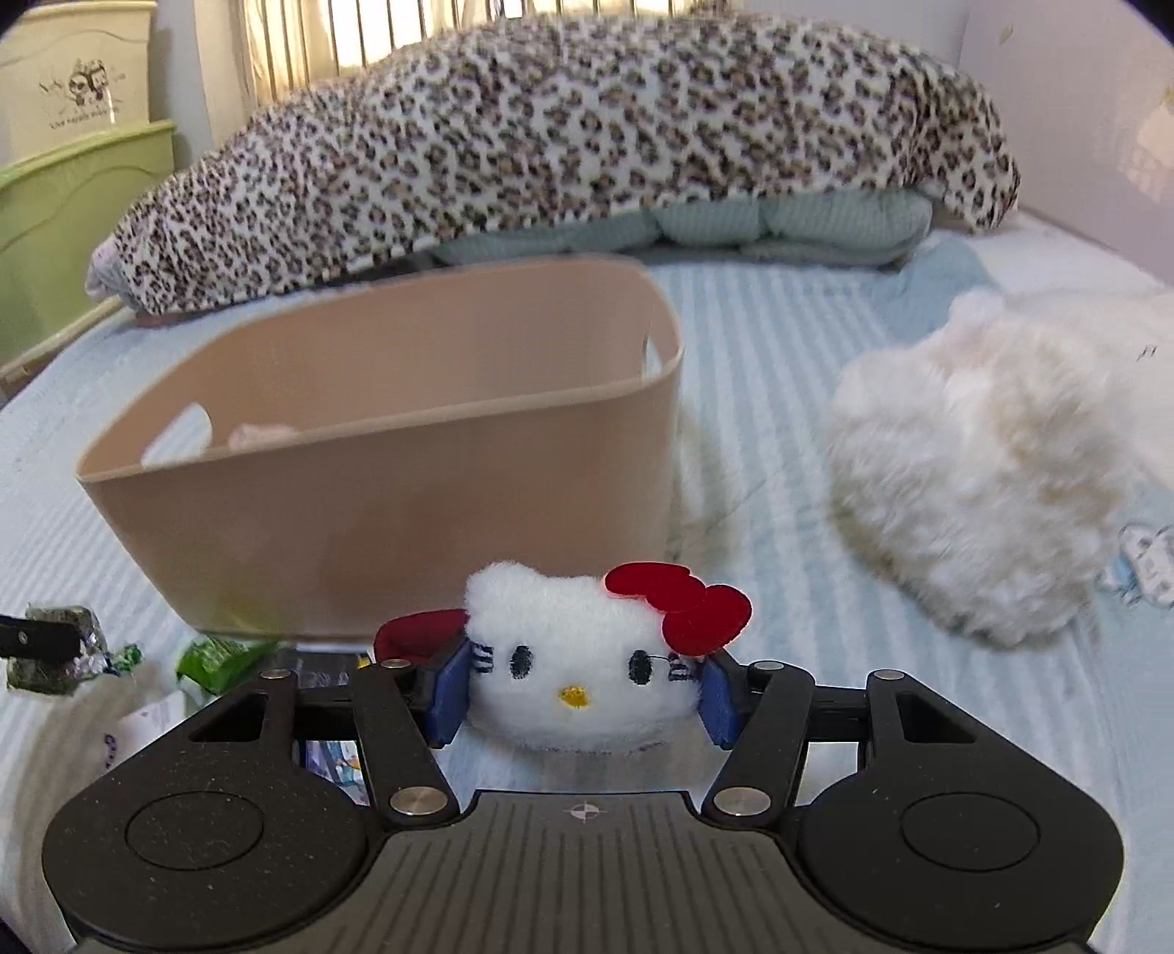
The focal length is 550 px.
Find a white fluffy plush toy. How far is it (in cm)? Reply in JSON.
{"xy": [580, 664], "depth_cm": 11.8}
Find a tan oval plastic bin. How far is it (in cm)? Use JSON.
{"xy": [475, 419], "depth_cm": 16.7}
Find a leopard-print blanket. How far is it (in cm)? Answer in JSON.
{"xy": [507, 124], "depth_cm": 52.8}
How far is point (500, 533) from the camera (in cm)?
20.0
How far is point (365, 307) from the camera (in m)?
0.327
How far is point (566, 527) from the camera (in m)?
0.201
